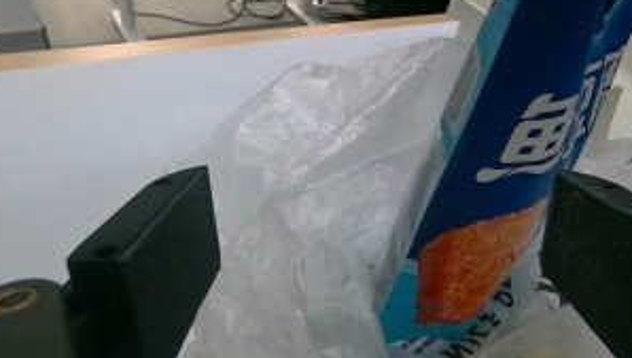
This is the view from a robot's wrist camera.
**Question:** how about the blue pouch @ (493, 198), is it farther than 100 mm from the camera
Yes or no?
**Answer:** Yes.

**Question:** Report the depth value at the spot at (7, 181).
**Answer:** Estimated at 301 mm.

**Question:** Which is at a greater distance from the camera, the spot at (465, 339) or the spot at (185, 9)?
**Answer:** Farther: the spot at (185, 9)

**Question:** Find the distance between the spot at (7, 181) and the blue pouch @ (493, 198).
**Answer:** roughly 292 mm

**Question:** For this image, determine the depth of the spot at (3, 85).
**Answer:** The spot at (3, 85) sits about 376 mm away.

